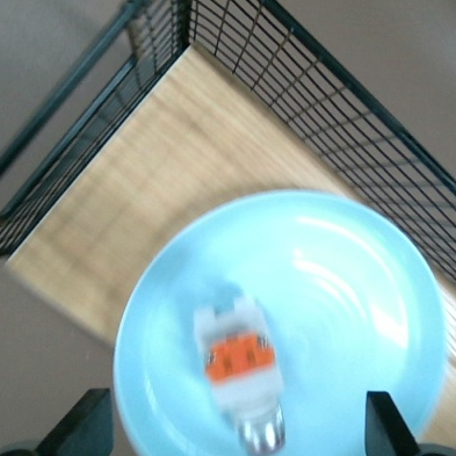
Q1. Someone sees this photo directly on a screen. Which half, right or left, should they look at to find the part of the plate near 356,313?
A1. Right

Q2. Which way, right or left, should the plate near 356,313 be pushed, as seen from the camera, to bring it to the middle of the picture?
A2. Left

